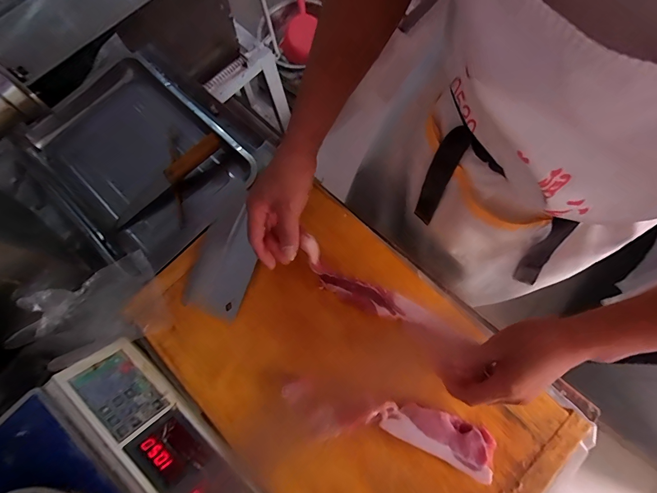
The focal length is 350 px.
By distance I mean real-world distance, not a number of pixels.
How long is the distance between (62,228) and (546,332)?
75.5 cm

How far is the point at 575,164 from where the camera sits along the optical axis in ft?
0.865

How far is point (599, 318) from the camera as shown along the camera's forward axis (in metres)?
0.364

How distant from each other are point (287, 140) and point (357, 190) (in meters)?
0.385

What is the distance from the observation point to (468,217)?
486 millimetres

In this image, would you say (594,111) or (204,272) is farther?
(204,272)

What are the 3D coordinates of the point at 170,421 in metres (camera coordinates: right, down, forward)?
(-0.218, 0.241, 0.488)

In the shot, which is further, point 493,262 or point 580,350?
point 493,262

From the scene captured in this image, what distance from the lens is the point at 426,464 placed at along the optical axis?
0.473m

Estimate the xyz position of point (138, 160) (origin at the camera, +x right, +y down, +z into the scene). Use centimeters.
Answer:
(-37.2, -16.7, 69.3)

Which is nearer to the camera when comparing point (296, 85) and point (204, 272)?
point (204, 272)

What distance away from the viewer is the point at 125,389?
49.2cm

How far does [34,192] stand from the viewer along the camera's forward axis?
0.633 m

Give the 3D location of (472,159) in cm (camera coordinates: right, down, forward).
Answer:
(16.6, -10.1, 41.0)

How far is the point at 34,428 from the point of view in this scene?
0.428 m

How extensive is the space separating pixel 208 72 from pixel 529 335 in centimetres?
110.9

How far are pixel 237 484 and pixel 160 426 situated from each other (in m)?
0.127

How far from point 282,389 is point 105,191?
0.489 meters

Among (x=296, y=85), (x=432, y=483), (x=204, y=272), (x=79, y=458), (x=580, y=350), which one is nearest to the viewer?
(x=580, y=350)

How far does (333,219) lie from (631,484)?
61.37 inches

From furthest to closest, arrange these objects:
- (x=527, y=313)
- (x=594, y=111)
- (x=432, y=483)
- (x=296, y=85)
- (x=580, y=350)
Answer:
(x=296, y=85) → (x=527, y=313) → (x=432, y=483) → (x=580, y=350) → (x=594, y=111)

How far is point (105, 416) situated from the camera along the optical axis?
45.8 centimetres

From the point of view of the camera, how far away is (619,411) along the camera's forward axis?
1.202 m
